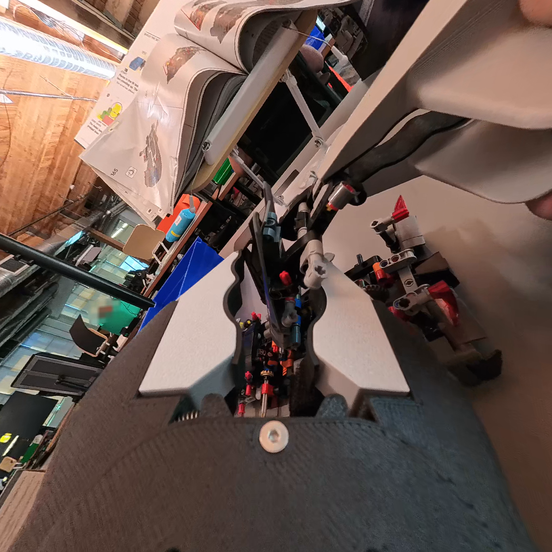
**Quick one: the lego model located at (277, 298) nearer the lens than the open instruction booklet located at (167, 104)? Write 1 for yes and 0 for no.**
1

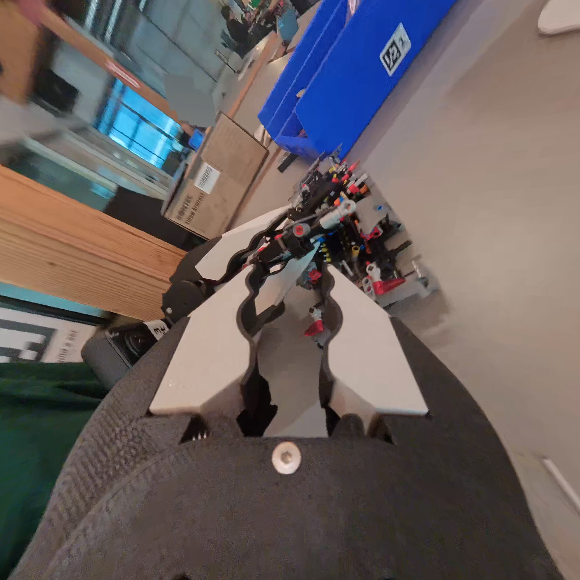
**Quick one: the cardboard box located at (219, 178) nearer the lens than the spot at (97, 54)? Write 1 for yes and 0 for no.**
1

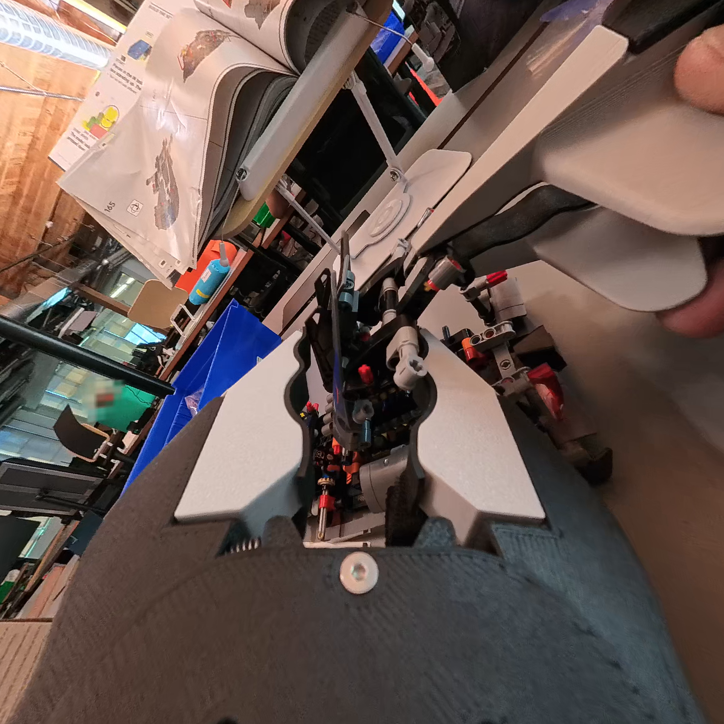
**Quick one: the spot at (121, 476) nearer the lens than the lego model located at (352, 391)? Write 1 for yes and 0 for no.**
0

